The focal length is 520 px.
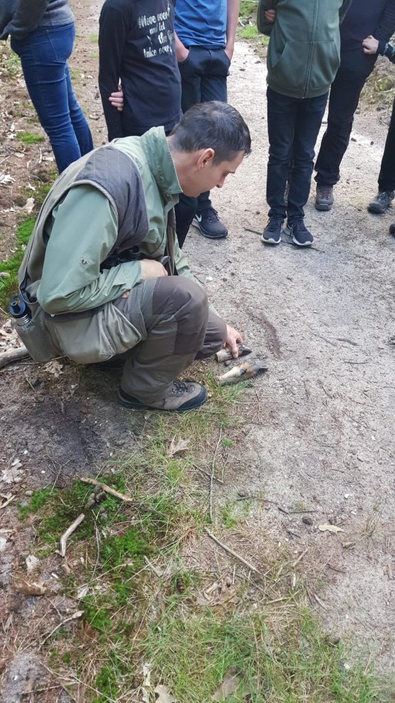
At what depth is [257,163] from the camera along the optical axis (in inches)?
236

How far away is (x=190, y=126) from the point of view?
2465 millimetres

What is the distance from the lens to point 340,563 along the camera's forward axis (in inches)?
93.7

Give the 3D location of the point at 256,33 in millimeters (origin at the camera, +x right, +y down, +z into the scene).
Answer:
(1124, -6021, 9883)

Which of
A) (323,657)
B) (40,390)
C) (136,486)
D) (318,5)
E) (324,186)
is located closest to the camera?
(323,657)

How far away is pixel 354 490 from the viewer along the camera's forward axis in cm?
269

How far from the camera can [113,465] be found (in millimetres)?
2662

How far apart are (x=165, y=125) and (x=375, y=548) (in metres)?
2.86

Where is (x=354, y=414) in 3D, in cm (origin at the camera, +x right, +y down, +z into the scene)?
(93, 37, 310)

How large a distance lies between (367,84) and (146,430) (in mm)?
7023

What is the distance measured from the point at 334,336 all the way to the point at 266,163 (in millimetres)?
3117

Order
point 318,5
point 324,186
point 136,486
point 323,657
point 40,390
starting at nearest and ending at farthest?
point 323,657
point 136,486
point 40,390
point 318,5
point 324,186

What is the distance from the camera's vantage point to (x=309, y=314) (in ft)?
12.6

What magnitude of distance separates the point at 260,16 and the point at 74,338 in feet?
10.6

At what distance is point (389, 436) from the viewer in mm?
2977

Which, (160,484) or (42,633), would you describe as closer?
(42,633)

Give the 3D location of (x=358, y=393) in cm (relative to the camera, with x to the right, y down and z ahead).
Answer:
(100, 26, 323)

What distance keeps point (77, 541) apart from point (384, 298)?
9.41ft

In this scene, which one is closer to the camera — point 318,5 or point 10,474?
point 10,474

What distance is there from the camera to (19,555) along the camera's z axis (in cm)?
231

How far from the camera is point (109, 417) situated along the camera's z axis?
9.53 feet

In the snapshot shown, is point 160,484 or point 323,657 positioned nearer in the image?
point 323,657

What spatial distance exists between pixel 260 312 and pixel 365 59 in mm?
2505
